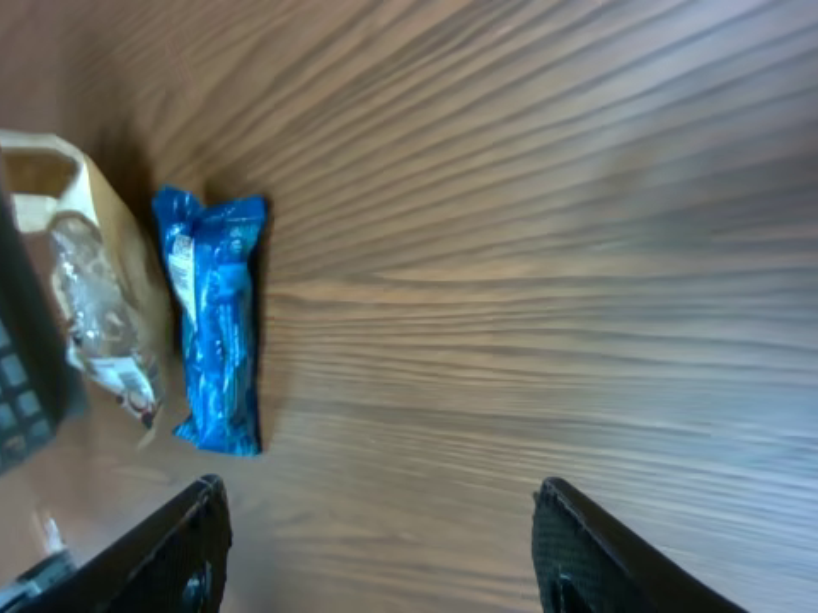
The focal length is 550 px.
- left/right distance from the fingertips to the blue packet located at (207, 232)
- 3.5 inches to the left.
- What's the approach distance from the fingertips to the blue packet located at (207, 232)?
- 7.8 inches.
